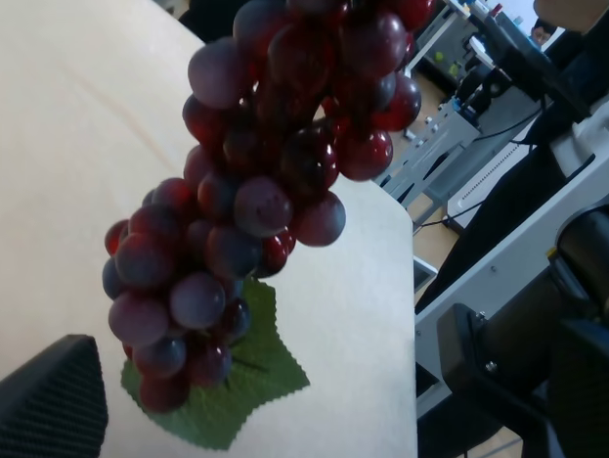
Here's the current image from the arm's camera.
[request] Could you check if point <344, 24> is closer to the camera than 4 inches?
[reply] No.
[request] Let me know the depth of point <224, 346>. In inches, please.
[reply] 8.0
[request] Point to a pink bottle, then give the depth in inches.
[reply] Pink bottle not found.
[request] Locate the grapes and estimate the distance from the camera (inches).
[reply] <259, 211>, 6.5 inches
